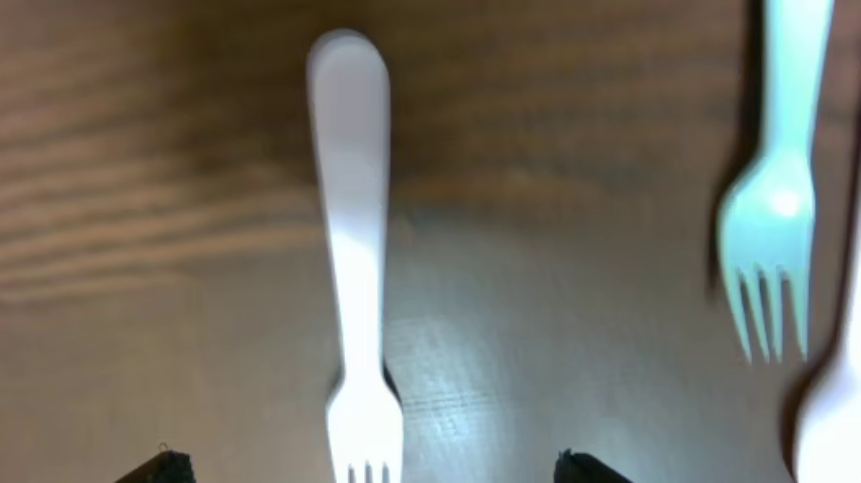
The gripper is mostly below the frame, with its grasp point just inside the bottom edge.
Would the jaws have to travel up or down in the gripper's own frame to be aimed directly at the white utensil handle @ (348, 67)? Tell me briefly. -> Shift up.
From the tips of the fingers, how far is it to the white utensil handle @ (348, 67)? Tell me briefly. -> My estimate: 11.9 cm.
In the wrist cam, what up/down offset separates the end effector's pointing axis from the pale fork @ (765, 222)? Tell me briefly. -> Should be 2.3 cm up.
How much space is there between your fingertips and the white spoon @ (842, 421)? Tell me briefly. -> About 17.0 cm.
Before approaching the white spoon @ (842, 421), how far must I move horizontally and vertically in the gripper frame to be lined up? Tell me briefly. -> The gripper should go 15.3 cm right and 3.9 cm down.
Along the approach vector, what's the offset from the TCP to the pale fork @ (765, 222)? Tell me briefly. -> The pale fork @ (765, 222) is 7.8 cm ahead.
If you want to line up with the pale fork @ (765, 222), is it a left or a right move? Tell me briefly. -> From what I can see, right.
